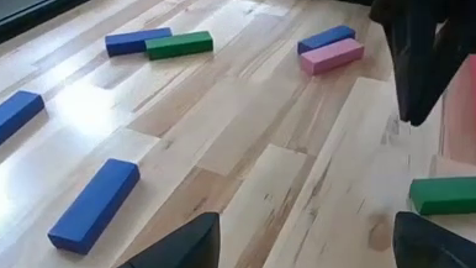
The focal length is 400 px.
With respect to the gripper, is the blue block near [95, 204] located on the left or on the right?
The answer is left.
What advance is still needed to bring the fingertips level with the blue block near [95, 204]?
148 millimeters forward.
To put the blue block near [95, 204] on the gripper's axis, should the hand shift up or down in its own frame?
It's down in the gripper's frame.
